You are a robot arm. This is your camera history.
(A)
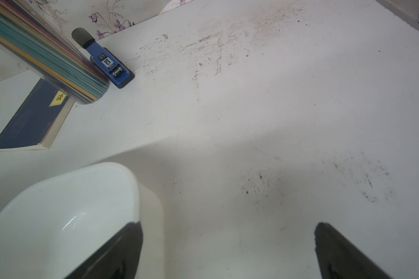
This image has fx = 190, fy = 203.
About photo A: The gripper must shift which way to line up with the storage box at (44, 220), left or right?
left
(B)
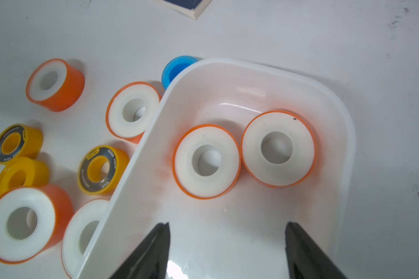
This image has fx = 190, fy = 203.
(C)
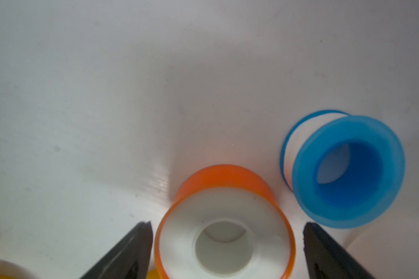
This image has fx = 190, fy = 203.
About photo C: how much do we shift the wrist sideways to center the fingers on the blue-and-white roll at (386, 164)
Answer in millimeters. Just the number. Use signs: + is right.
+78
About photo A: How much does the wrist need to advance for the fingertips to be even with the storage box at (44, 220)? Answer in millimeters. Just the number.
73
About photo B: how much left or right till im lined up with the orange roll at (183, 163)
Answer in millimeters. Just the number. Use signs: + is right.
-42
